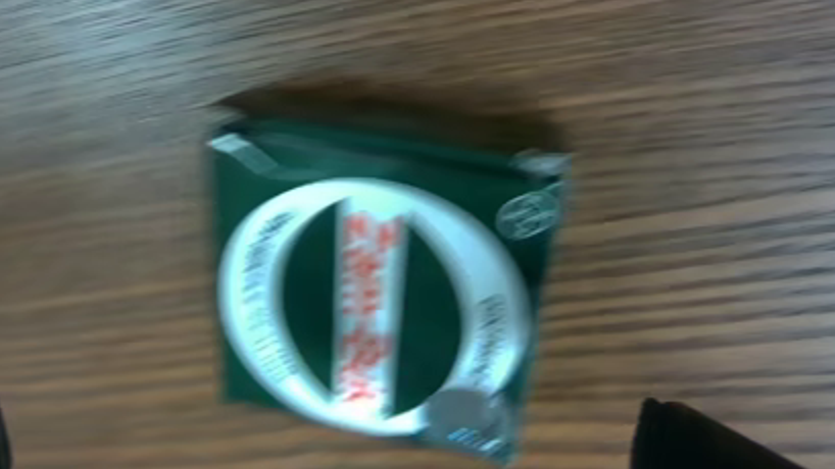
Under 0.014 meters from my fingertips to the green box near <384, 294>? Answer yes or no.
no
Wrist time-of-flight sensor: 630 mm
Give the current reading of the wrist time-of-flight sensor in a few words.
630 mm
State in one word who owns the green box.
Unknown
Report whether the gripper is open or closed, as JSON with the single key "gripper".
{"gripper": "open"}
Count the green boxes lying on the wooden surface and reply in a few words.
Just one green box.
